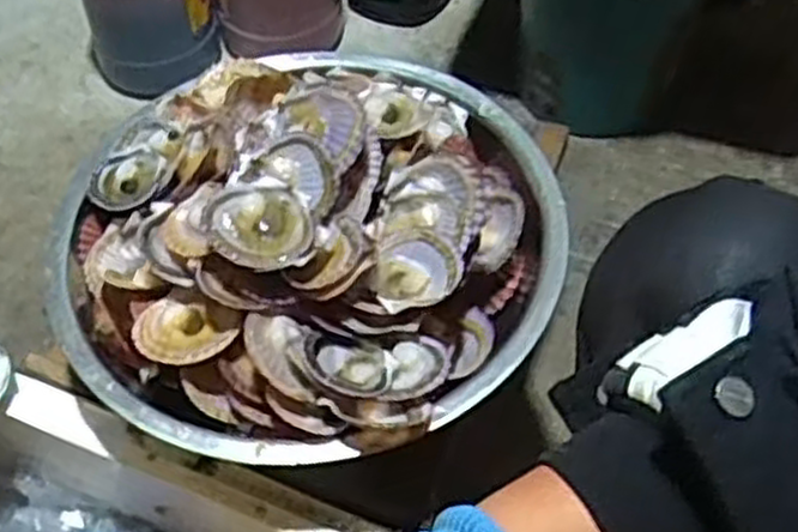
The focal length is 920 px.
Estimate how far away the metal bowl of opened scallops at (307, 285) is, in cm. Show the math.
Opposite edges: (46, 252), (568, 252)
Physical span ≈ 37.6 cm
Span in pixels = 568 - 46 = 522 px
Depth = focal length * physical span / span in pixels = 920 * 37.6 / 522 = 66.3 cm
